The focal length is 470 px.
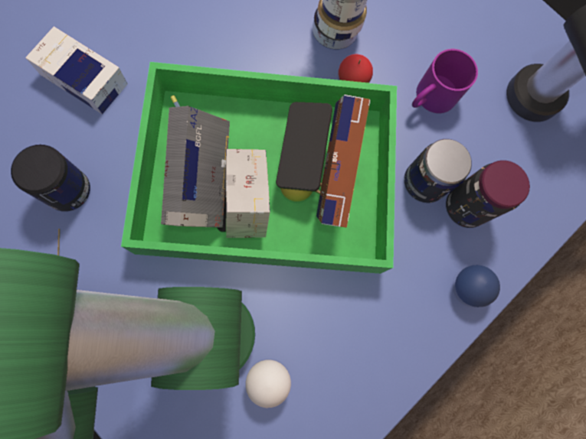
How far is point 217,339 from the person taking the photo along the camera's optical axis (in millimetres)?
530

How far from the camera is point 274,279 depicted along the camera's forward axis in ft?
2.465

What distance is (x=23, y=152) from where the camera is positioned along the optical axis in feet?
2.165

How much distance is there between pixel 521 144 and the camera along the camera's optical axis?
0.835 metres

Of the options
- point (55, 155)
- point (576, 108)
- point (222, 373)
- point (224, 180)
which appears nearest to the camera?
point (222, 373)

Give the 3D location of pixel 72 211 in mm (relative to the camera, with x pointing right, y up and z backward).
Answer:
(-358, 13, -755)

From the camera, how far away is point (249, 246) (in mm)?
758

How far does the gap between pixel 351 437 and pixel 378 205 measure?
1.199 ft

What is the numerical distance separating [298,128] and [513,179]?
1.080 feet

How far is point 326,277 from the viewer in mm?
758

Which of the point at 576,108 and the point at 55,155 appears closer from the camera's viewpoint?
the point at 55,155

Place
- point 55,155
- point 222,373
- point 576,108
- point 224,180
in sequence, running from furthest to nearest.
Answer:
point 576,108, point 224,180, point 55,155, point 222,373

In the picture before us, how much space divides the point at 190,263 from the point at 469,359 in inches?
27.73

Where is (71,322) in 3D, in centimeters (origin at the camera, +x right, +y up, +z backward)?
(-15.7, -7.3, -33.1)

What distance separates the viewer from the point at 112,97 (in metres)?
0.793

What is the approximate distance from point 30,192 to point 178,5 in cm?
43.8

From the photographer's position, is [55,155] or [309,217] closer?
[55,155]

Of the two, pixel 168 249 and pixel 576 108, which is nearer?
pixel 168 249

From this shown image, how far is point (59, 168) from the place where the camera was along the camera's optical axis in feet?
2.158

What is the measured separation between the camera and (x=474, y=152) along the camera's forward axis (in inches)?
32.50

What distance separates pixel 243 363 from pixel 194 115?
37.1 cm

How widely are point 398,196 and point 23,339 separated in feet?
2.067

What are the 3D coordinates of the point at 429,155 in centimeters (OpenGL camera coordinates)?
(20.6, 9.7, -70.2)
